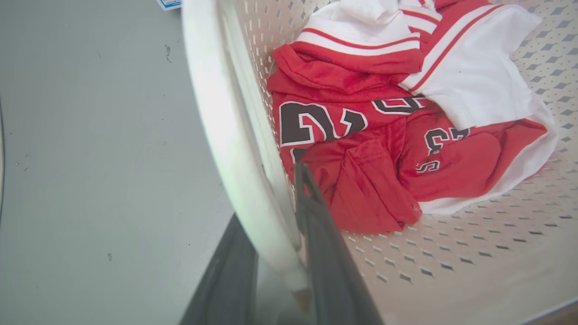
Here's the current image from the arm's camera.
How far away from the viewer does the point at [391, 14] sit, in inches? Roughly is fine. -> It's about 8 inches away.
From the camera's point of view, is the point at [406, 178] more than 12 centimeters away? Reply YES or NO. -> YES
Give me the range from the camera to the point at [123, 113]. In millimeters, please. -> Roughly 258 millimeters from the viewpoint.
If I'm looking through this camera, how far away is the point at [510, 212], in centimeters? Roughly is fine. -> About 17 centimeters from the camera.
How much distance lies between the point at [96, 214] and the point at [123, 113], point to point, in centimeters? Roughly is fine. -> Close to 14 centimeters.
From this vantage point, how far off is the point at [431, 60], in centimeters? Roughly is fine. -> Somewhere near 20 centimeters.
